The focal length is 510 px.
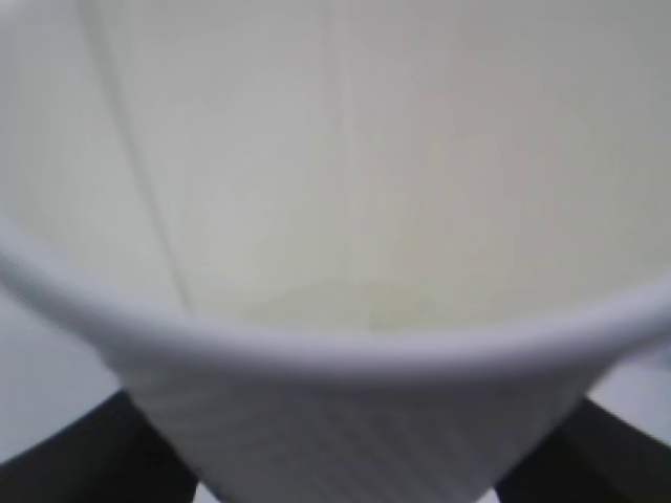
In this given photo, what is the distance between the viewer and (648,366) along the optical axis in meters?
0.343

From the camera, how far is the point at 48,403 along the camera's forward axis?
1.149 feet

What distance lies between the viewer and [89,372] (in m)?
0.370

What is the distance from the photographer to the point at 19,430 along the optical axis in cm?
33.5

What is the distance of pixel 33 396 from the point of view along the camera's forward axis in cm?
35.5

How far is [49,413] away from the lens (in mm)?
344
